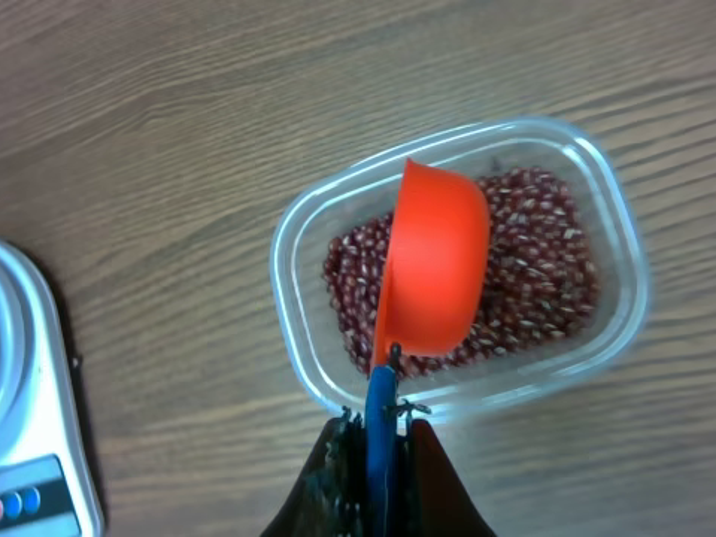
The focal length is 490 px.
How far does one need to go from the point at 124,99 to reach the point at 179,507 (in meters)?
0.276

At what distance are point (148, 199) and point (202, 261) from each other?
0.060m

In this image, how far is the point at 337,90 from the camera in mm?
307

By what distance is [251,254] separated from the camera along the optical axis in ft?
1.028

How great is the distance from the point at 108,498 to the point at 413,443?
0.324 m

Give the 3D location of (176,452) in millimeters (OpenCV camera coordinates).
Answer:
(-114, 117, 316)

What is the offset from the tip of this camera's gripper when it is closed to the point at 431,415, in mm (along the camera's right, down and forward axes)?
(25, 28, 111)

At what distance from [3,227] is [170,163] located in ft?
0.459

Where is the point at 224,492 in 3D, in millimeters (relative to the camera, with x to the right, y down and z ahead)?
(-82, 139, 305)

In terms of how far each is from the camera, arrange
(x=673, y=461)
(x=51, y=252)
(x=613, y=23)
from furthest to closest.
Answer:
(x=51, y=252) → (x=613, y=23) → (x=673, y=461)

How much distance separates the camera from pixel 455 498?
2.44 inches

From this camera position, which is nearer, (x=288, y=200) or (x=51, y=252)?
(x=288, y=200)

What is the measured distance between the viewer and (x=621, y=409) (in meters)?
0.248

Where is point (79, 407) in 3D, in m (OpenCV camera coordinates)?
(-0.186, 0.094, 0.338)

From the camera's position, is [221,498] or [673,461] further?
[221,498]

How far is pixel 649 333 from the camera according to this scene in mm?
248

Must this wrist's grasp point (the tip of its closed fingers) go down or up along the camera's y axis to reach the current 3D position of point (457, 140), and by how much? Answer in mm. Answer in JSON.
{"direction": "up", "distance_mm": 90}

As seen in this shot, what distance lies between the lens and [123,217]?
1.119ft

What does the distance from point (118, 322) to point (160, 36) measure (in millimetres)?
200

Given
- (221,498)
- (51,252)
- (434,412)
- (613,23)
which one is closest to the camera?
(434,412)

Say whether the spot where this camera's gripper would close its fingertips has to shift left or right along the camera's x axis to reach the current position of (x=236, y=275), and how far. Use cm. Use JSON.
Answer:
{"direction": "left", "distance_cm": 8.4}

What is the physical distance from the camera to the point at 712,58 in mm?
249

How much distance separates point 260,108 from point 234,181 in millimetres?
50

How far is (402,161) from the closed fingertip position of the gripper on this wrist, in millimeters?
148

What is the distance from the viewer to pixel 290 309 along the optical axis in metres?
0.225

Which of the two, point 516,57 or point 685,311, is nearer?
point 685,311

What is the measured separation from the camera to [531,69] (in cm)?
27.5
